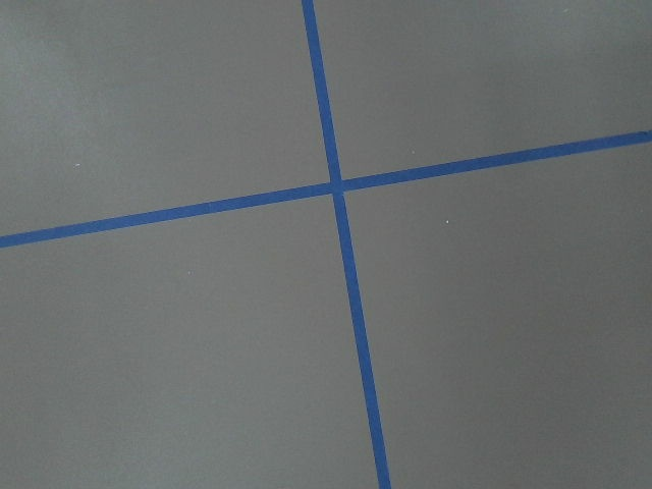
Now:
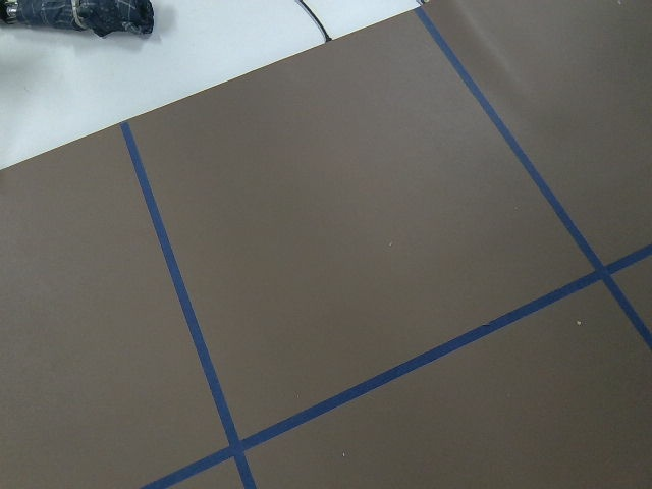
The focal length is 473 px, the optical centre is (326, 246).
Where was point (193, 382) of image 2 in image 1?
[304, 108]
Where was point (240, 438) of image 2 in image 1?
[343, 178]
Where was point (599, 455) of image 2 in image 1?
out of view
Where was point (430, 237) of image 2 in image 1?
[615, 16]
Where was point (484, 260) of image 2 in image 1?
out of view
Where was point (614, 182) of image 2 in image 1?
out of view
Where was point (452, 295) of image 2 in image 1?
[618, 90]
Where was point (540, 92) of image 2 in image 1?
out of view
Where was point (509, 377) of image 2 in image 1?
[649, 193]
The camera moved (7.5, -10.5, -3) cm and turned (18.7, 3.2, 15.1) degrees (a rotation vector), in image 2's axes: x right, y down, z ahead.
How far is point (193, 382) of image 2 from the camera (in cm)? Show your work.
In image 1: (304, 108)
Lens distortion: small
Corrected for the turn = (304, 108) rotated by (-18.7, -3.2, -15.1) degrees = (265, 278)
Shift in y = 278 - 382 = -104 px
Pixels from centre = 278 - 246 = 32 px
Depth = (focal length × move down - pixels from centre × move ahead) / shift = (473 × (-10.5) - 32 × (-3)) / (-104) = (-4966.5 - (-96)) / (-104) = -4870.5 / (-104) = 46.8 cm
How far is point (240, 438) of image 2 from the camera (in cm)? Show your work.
In image 1: (343, 178)
Lens distortion: small
Corrected for the turn = (343, 178) rotated by (-18.7, -3.2, -15.1) degrees = (319, 333)
Shift in y = 333 - 438 = -105 px
Pixels from centre = 333 - 246 = 87 px
Depth = (focal length × move down - pixels from centre × move ahead) / shift = (473 × (-10.5) - 87 × (-3)) / (-105) = (-4966.5 - (-261)) / (-105) = -4705.5 / (-105) = 44.8 cm
